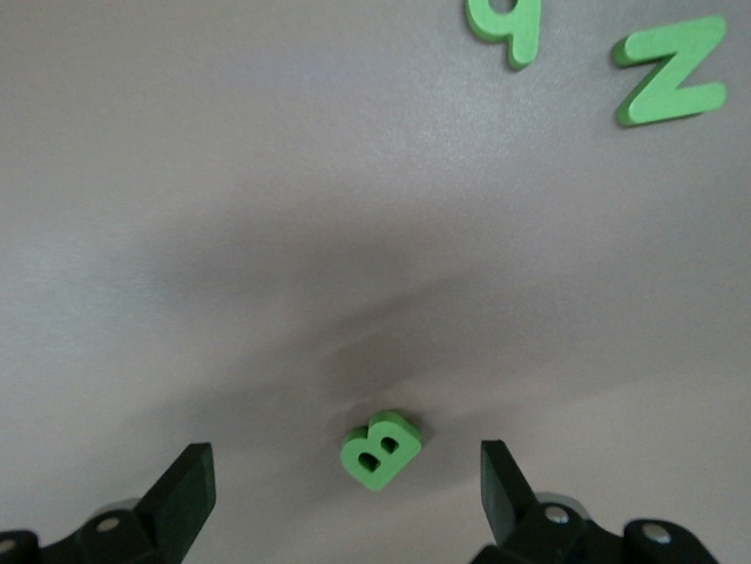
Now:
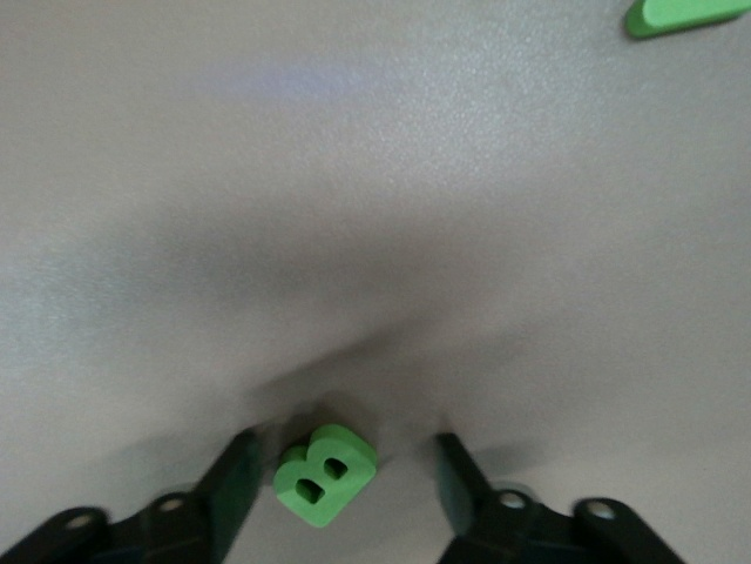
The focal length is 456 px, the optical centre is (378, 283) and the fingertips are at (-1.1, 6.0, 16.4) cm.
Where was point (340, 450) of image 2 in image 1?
[393, 431]
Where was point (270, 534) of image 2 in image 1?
[336, 495]
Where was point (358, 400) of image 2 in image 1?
[406, 392]
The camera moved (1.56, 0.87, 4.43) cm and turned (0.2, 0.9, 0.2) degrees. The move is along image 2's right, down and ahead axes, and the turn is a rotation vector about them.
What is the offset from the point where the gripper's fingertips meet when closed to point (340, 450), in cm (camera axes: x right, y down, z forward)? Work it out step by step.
Match in image 1: (393, 431)
Lens distortion: small
With the camera's turn undone = (393, 431) rotated by (-0.2, -0.9, -0.2) degrees = (386, 433)
Disparity in x = 386 − 340 = 46 px
Pixels from centre = 386 − 378 = 8 px
Depth = (focal length × move right − pixels from centre × move ahead) / disparity = (456 × 1.56 − 8 × 4.43) / 46 = (711.36 − 35.44) / 46 = 675.92 / 46 = 14.7 cm
Right of the camera = (x − centre x) × depth / focal length = (340 − 378) × 14.7 / 456 = -1.2 cm
Down from the camera = (y − centre y) × depth / focal length = (450 − 283) × 14.7 / 456 = 5.4 cm
Offset = (right, down, depth) − fingertips = (-1.2, 5.4, 14.7) − (-1.1, 6.0, 16.4) = (-0.1, -0.6, -1.7) cm
Between the fingers? yes
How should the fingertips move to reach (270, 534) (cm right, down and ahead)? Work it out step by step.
Match in image 1: (336, 495)
Lens distortion: small
With the camera's turn undone = (336, 495) rotated by (-0.2, -0.9, -0.2) degrees = (329, 497)
Disparity in x = 329 − 270 = 59 px
Pixels from centre = 329 − 378 = -49 px
Depth = (focal length × move right − pixels from centre × move ahead) / disparity = (456 × 1.56 − (-49) × 4.43) / 59 = (711.36 − (-217.07)) / 59 = 928.43 / 59 = 15.7 cm
Right of the camera = (x − centre x) × depth / focal length = (270 − 378) × 15.7 / 456 = -3.7 cm
Down from the camera = (y − centre y) × depth / focal length = (534 − 283) × 15.7 / 456 = 8.6 cm
Offset = (right, down, depth) − fingertips = (-3.7, 8.6, 15.7) − (-1.1, 6.0, 16.4) = (-2.6, 2.6, -0.7) cm
Between the fingers? no
